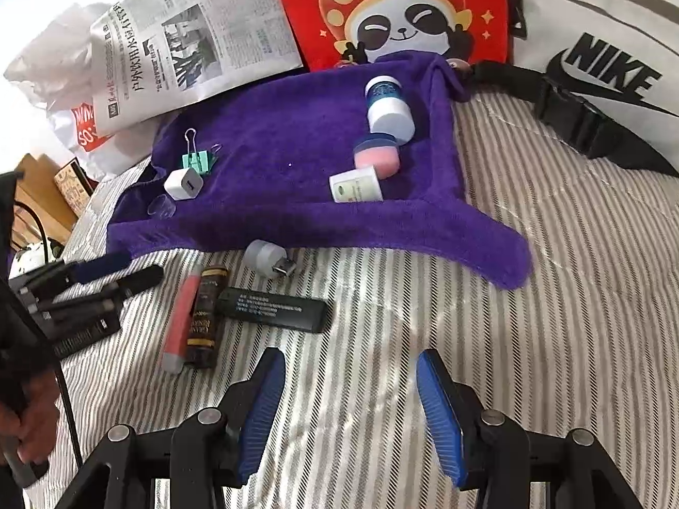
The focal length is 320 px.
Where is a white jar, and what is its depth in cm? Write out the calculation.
Location: (355, 185)
Edge pixels: (331, 193), (378, 182)
Apparent size = sqrt((378 - 331)^2 + (193 - 182)^2) = 48 px
Physical size ≈ 3.2 cm
Depth = focal length * physical size / apparent size = 320 * 3.2 / 48 = 21.3 cm
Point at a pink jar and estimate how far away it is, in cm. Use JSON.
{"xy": [376, 155], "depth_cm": 22.5}
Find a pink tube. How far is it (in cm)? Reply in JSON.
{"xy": [179, 321], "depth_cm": 21.2}
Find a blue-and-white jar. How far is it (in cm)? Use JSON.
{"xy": [389, 107], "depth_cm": 22.6}
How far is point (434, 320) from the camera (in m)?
0.177
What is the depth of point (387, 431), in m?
0.153
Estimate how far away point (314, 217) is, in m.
0.196
